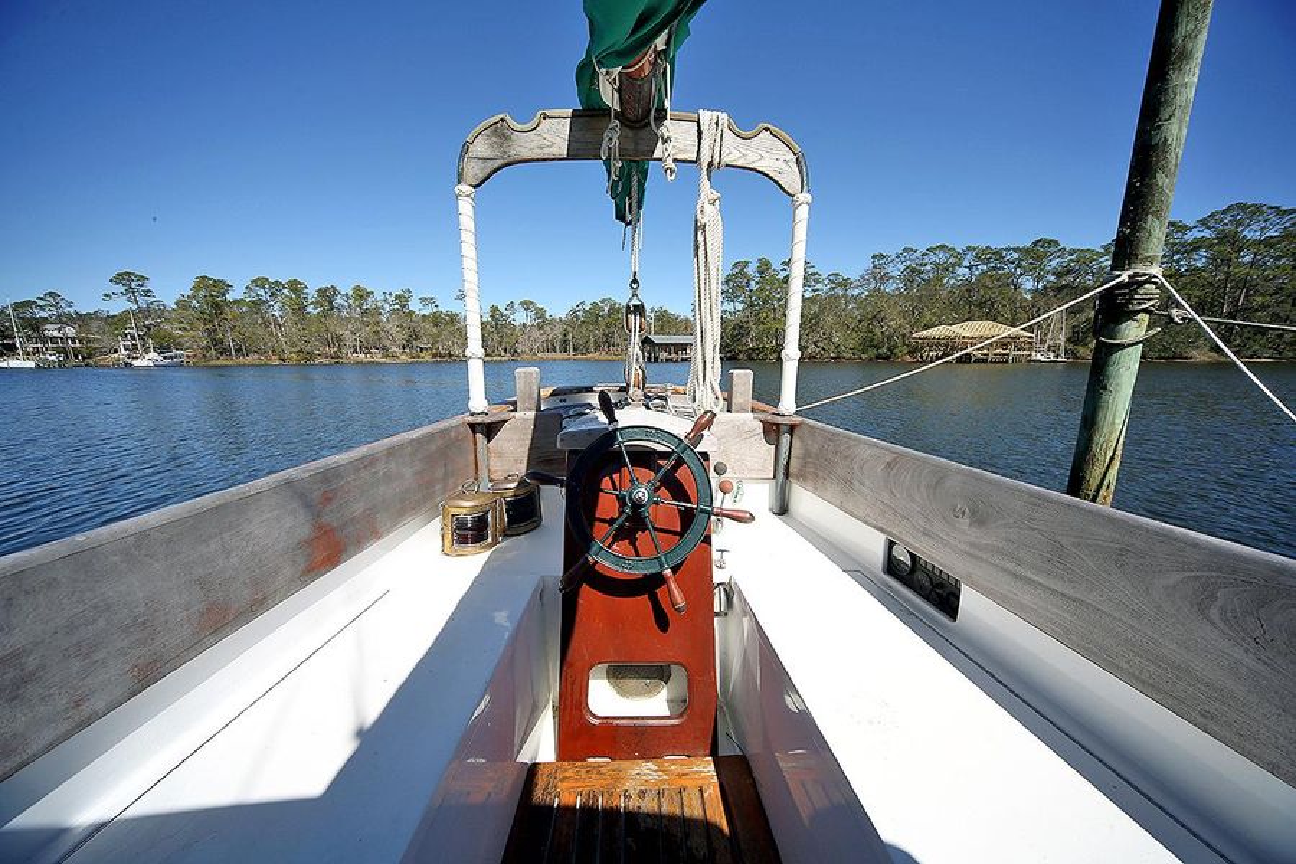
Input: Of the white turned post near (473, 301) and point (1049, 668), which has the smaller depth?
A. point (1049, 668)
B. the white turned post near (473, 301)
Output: A
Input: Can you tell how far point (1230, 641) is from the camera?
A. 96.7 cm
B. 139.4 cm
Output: A
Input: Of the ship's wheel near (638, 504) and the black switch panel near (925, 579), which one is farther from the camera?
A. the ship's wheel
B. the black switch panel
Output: B
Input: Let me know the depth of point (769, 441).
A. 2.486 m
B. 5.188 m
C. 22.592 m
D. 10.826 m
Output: A
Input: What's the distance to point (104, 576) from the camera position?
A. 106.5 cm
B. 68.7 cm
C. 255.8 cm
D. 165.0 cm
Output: A
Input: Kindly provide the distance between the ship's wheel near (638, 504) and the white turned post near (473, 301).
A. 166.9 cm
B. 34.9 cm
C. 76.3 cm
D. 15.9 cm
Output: A
